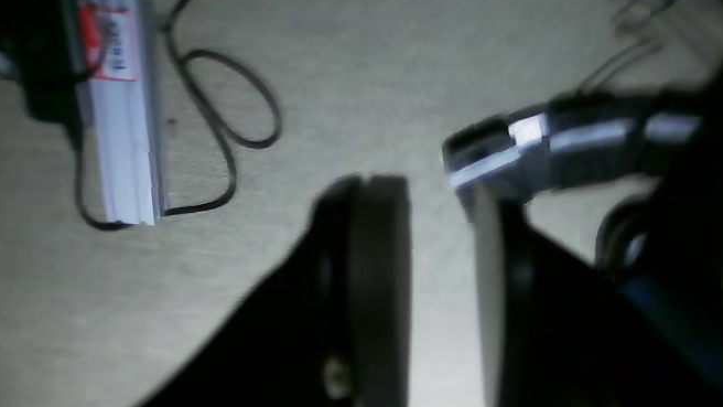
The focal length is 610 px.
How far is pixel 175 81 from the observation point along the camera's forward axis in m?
0.827

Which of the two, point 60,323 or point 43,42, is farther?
point 60,323

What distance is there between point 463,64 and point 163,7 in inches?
14.51

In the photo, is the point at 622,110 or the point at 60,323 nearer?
the point at 622,110

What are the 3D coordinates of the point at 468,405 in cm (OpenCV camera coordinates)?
(18.8, 35.0, 100.7)

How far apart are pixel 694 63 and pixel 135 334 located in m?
0.909

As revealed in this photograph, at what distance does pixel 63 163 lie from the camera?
887 millimetres

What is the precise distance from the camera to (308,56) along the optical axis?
0.802m

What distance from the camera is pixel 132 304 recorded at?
96.7 centimetres

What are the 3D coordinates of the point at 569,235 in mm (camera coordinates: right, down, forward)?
(310, 47, 867)

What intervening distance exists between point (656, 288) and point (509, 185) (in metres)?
0.236

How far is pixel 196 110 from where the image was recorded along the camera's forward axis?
0.841 metres

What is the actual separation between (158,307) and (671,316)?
2.440 ft

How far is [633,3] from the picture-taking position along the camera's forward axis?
0.741m

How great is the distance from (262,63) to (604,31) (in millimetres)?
435

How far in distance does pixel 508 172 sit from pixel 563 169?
7.5 cm

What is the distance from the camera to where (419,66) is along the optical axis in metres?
0.794

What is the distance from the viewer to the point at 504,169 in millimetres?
802

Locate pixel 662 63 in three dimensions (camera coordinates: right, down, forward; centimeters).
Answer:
(39.4, -18.3, 76.6)

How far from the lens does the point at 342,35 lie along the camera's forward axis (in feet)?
2.586

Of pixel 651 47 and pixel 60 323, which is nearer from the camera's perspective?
pixel 651 47
